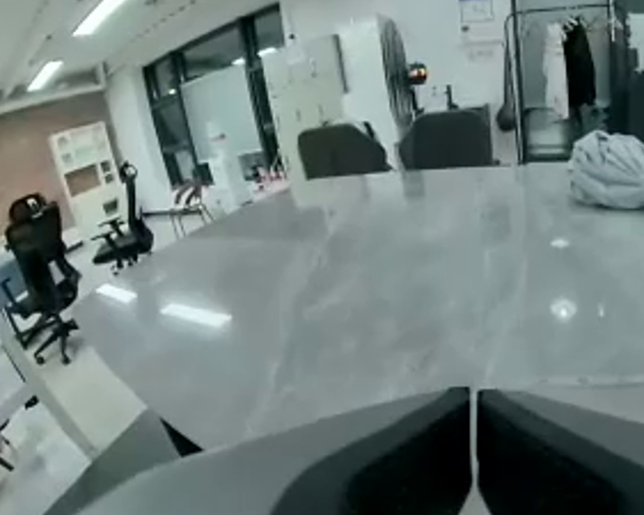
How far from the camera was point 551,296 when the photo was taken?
0.244m

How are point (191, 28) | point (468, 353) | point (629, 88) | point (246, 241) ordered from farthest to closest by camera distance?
point (191, 28), point (629, 88), point (246, 241), point (468, 353)

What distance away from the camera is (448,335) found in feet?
0.825

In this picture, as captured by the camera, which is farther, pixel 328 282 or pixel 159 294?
pixel 159 294

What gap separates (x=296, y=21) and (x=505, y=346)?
4025 millimetres

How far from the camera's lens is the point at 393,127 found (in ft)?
9.430

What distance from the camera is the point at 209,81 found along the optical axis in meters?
4.571

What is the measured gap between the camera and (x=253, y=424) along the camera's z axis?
0.238 meters

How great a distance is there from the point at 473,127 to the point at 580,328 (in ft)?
4.473

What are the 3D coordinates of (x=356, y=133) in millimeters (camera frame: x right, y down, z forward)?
(132, -560, 1535)

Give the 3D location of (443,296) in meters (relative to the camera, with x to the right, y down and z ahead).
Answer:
(0.106, 0.037, 0.299)

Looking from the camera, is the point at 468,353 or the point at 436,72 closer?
the point at 468,353

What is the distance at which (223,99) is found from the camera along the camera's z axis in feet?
15.015

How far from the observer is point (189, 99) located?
4907mm

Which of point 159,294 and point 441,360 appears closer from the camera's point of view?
point 441,360

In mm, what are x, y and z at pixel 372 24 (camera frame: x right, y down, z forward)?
(292, -2014, 2647)

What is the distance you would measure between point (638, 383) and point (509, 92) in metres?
3.095

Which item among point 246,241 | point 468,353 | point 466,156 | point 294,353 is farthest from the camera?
point 466,156

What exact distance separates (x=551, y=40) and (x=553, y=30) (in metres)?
0.079

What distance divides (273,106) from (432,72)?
161.8cm

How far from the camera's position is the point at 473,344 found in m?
0.233

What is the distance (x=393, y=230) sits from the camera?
48.1 cm

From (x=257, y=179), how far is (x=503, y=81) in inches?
129.61
